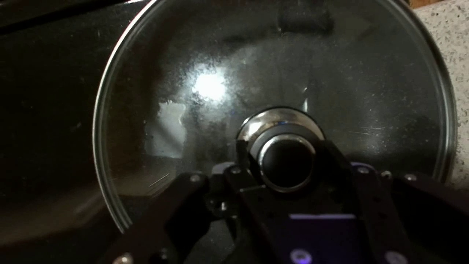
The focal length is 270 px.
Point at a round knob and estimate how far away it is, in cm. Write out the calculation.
Pixel: (287, 153)
Opposite edges: (279, 191), (291, 134)
Size in the image = √((291 − 279)² + (191 − 134)²) = 58 px
Actual size ≈ 3.4 cm
Depth = focal length × actual size / size in the image = 270 × 3.4 / 58 = 15.8 cm
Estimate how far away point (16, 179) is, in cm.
28.3
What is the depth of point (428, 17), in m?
0.310
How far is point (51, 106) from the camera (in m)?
0.273
